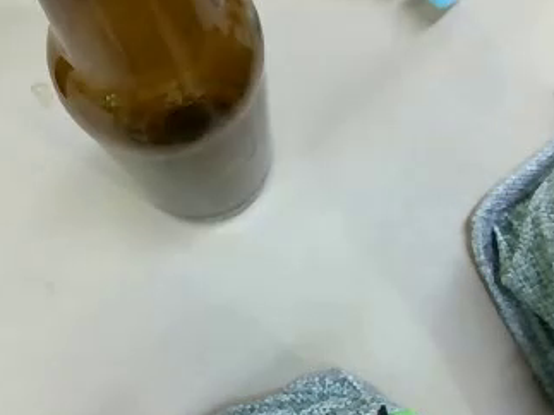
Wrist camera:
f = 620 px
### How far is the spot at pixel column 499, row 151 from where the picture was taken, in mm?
253 millimetres

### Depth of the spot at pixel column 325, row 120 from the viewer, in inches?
10.0 inches

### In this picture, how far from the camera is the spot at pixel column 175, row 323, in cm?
23.7 centimetres

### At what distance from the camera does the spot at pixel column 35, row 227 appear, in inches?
9.7 inches

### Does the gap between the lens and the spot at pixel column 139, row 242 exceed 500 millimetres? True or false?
False

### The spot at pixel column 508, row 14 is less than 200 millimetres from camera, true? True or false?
False

